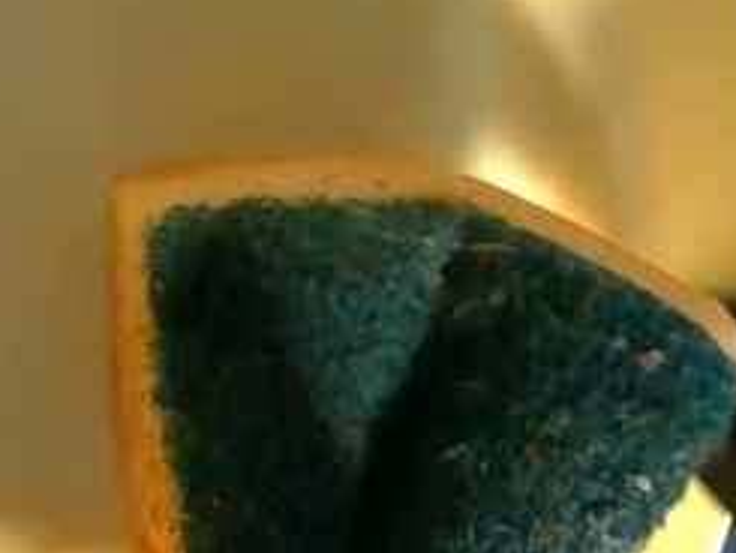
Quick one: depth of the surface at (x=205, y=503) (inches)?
roughly 3.0 inches

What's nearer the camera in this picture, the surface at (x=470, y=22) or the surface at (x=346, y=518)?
the surface at (x=346, y=518)

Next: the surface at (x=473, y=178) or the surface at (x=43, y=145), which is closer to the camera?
the surface at (x=43, y=145)

